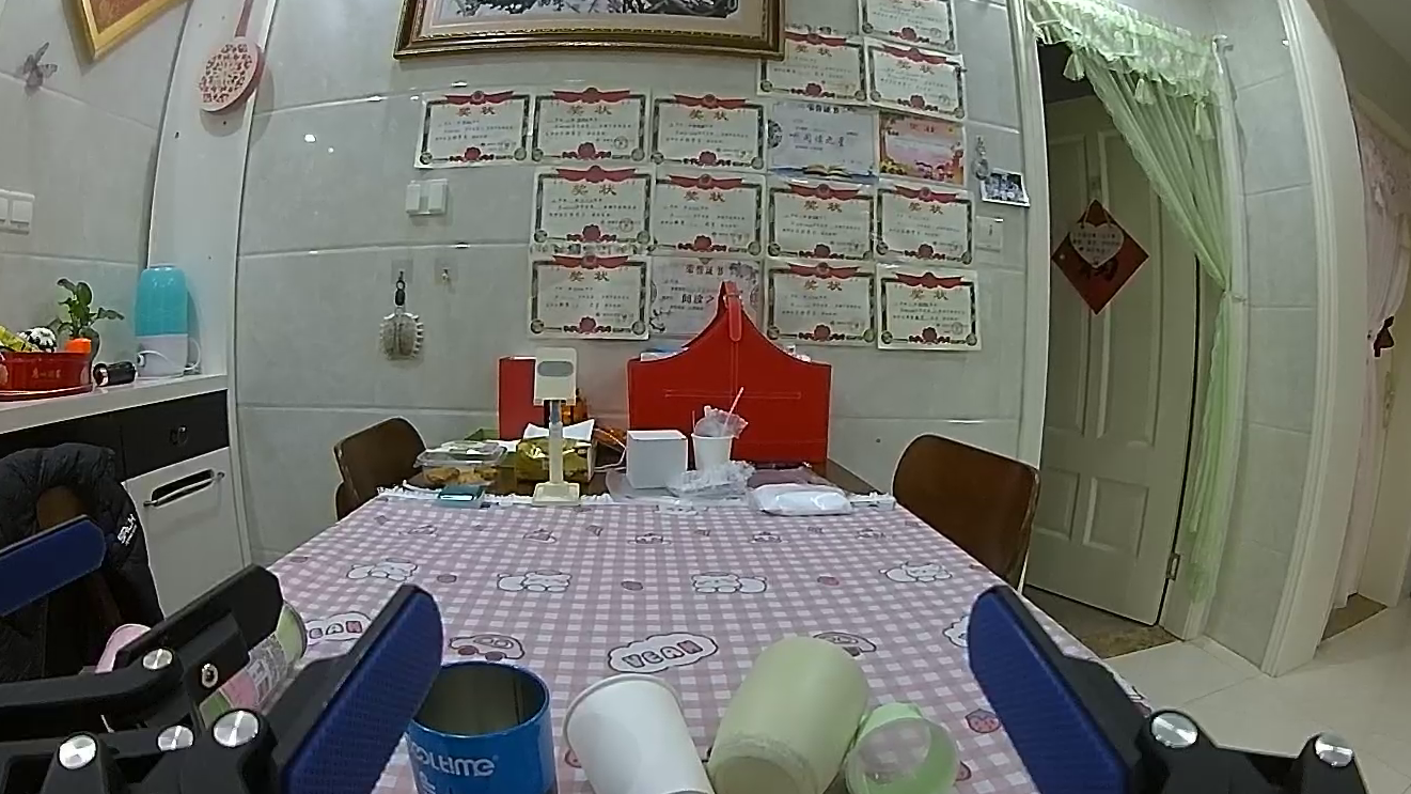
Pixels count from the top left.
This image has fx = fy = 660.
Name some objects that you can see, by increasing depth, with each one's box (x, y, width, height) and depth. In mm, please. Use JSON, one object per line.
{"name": "brown wooden chair", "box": [893, 435, 145, 148], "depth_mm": 980}
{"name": "white box", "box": [626, 430, 63, 59], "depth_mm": 1113}
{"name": "white paper cup", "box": [691, 433, 43, 38], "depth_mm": 1136}
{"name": "brown wooden chair", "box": [333, 417, 92, 101], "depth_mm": 1141}
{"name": "red gift box", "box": [627, 282, 204, 183], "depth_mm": 1329}
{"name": "red gift box", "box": [498, 357, 47, 82], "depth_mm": 1333}

